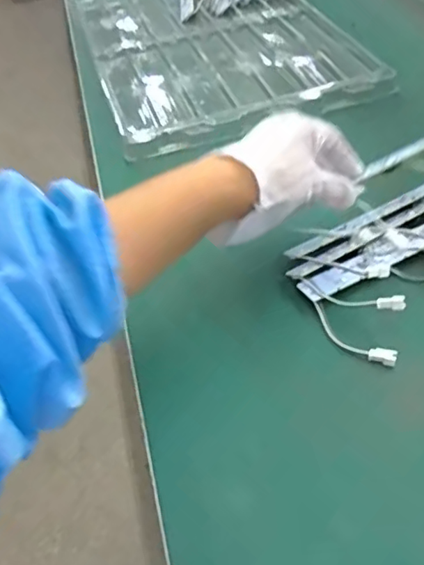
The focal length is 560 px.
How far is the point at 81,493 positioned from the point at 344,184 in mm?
900

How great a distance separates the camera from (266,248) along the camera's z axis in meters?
0.47

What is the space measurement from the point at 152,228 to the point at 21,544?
36.73 inches

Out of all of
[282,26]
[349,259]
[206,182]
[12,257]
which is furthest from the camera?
[282,26]

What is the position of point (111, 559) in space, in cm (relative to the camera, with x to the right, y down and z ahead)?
(-19.2, 52.4, 102.4)

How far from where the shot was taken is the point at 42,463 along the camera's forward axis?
111.9cm

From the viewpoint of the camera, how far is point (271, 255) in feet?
1.54

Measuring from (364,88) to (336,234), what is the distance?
25.1 cm

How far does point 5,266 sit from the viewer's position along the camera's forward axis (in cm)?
29.6

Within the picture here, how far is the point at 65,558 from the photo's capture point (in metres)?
1.03

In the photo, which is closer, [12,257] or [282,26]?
[12,257]

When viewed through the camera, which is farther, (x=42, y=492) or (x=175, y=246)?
(x=42, y=492)

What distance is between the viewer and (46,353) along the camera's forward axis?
297mm

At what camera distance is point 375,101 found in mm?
623

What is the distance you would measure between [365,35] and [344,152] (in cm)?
40.8

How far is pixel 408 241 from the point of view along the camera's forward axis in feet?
1.48

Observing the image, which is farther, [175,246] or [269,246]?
[269,246]

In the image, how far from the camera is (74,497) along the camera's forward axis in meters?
1.09

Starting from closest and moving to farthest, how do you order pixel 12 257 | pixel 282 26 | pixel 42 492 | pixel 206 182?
pixel 12 257
pixel 206 182
pixel 282 26
pixel 42 492

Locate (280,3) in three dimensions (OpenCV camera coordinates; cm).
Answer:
(10.0, -40.5, 84.5)

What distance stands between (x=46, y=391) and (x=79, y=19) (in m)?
0.75

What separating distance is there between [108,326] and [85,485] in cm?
88.8

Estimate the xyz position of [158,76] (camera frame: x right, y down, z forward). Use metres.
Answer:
(-0.067, -0.257, 0.730)
